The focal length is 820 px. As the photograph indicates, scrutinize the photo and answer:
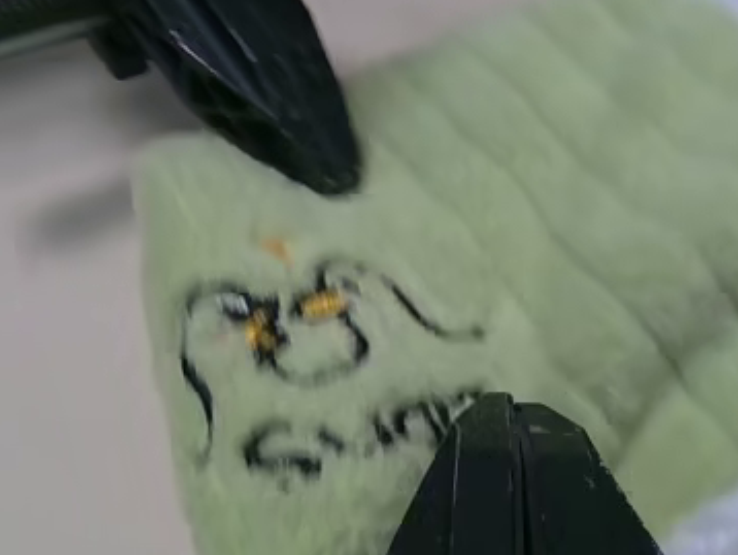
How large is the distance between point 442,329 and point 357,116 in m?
0.083

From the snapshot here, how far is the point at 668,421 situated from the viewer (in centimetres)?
12.0

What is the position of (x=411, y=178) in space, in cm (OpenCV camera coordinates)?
(0.9, -2.1, 17.9)

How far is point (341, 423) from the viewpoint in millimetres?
122

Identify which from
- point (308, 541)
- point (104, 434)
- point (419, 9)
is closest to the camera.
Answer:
point (308, 541)

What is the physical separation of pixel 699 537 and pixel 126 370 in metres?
0.131

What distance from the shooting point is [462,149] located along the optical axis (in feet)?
0.590

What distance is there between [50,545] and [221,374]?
59 millimetres

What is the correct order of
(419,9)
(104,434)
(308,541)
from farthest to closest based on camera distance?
1. (419,9)
2. (104,434)
3. (308,541)

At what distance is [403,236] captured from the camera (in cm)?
15.5

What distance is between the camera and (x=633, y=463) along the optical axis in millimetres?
116

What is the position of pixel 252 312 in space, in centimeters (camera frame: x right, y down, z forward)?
(-1.9, 0.6, 13.9)

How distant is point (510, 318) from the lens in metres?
0.140

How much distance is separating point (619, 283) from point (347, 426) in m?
0.053

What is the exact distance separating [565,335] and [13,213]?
16.4 cm

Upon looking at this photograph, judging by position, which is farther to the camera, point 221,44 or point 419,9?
point 419,9

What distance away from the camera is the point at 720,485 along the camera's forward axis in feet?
0.356

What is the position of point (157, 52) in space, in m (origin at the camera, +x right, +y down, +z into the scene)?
(-0.049, -0.052, 0.199)

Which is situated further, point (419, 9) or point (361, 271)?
point (419, 9)

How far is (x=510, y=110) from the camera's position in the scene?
0.594 ft

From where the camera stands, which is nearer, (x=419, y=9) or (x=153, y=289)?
(x=153, y=289)

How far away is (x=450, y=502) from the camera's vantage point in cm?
9.2

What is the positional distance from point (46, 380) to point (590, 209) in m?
0.124
